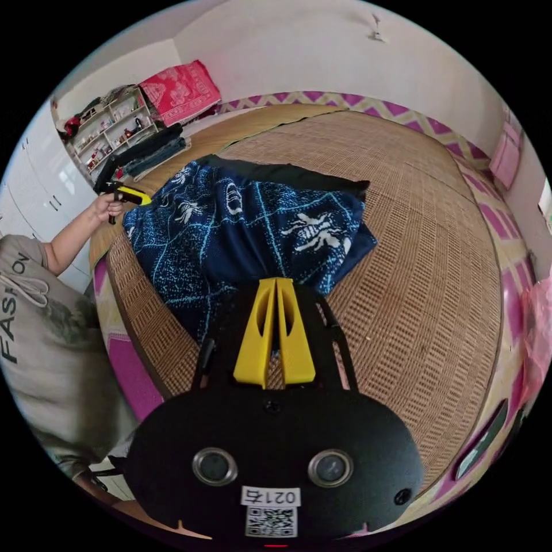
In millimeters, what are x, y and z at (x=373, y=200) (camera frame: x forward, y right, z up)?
(381, 274, 228)

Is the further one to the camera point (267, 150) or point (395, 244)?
point (267, 150)

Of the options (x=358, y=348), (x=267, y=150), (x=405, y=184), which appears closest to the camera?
(x=358, y=348)

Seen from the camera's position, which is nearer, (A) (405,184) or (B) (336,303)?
(B) (336,303)

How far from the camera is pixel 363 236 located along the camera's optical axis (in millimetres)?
305

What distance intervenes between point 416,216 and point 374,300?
322 mm

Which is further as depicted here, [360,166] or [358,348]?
[360,166]

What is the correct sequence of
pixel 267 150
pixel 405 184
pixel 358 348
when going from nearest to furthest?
pixel 358 348 < pixel 405 184 < pixel 267 150

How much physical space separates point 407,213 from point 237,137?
1.015 meters

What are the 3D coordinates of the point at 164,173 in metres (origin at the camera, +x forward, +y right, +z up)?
(0.684, -0.655, 0.621)

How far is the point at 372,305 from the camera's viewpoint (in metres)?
0.267

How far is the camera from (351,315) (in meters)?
0.265

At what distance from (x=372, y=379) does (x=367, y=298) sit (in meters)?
0.144

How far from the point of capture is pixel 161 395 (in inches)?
9.06

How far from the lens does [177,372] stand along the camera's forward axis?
25.2 cm

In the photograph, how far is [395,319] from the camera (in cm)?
24.7

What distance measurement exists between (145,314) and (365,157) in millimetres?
946

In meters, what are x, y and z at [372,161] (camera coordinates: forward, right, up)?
(0.485, 0.387, 0.484)

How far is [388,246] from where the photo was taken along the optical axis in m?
0.313

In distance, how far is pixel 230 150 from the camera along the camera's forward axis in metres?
0.658

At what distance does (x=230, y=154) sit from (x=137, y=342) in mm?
843

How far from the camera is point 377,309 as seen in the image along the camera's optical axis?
262 millimetres

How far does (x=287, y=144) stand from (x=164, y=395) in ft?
3.257
